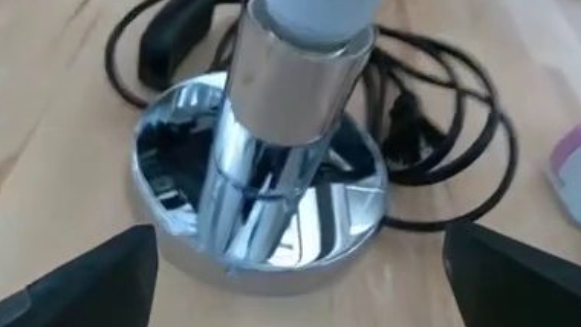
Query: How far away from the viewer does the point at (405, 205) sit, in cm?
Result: 21.7 centimeters
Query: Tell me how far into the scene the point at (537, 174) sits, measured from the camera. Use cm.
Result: 25.6 centimeters
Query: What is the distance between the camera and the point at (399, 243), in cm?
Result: 20.1 centimeters
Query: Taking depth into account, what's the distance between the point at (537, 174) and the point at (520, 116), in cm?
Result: 4.5 centimeters
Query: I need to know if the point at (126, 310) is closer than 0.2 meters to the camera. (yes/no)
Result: Yes
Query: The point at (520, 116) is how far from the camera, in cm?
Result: 28.8 centimeters
